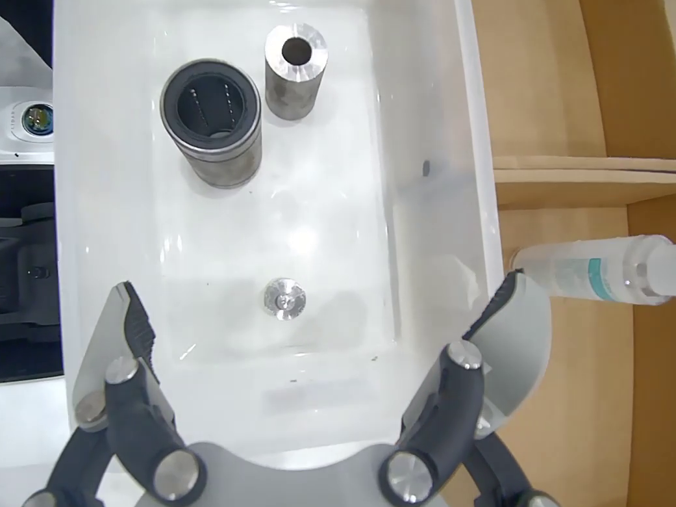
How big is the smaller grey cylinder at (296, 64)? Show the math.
Physical size ≈ 5.8 cm
Endpoints: (296, 23), (296, 119)
Apparent size = 119 − 23 = 96 px
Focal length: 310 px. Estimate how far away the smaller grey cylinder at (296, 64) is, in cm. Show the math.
Distance from the camera = focal length × physical size / apparent size = 310 × 5.8 / 96 = 18.7 cm
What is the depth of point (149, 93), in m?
0.217
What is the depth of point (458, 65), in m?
0.149
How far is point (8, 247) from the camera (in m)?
0.488
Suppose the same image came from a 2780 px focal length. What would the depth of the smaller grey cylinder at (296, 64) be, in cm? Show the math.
Distance from the camera = focal length × physical size / apparent size = 2780 × 5.8 / 96 = 168.0 cm
